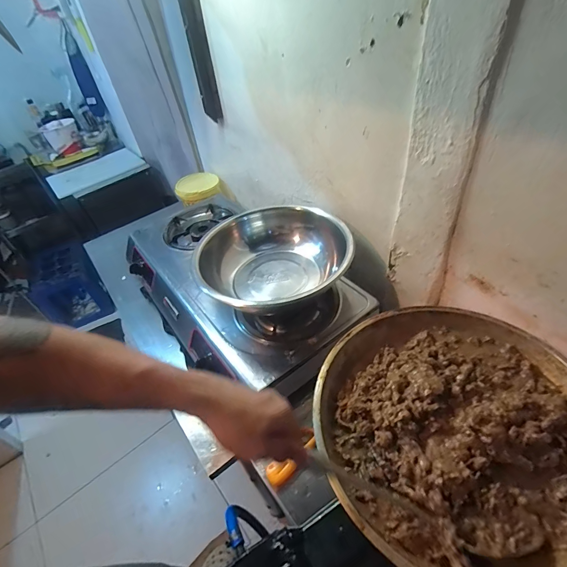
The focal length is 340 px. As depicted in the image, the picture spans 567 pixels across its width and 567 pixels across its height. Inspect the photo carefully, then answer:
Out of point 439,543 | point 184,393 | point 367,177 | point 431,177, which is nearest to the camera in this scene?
point 184,393

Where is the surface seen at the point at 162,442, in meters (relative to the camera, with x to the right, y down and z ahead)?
(-0.510, 0.670, 1.413)

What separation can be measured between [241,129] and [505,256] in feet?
2.47

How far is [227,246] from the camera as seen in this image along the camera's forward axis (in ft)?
2.50

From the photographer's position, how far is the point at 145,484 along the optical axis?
130.0 cm

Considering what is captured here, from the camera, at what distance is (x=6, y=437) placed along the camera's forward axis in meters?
1.45

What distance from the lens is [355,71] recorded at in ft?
1.90

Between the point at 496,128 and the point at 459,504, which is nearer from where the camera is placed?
the point at 459,504

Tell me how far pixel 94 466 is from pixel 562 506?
66.35 inches

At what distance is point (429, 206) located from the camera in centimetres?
57.8

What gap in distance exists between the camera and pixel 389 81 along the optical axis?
0.54 meters

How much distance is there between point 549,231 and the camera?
46.4 cm

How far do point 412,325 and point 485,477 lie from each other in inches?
9.11

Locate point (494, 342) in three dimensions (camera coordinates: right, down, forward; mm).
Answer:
(331, 93, 525)

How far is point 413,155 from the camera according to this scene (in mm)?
552

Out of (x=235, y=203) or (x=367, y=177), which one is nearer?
(x=367, y=177)

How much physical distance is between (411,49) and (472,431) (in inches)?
20.92

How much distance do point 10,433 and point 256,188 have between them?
1515 millimetres

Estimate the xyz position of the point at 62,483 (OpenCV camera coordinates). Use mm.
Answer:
(-940, 854, 1429)

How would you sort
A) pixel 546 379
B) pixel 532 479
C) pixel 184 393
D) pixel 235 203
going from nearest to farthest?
pixel 184 393
pixel 532 479
pixel 546 379
pixel 235 203

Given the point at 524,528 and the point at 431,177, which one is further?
the point at 431,177

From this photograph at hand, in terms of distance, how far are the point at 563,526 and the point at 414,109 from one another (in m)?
0.57

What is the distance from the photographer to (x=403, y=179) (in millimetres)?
595
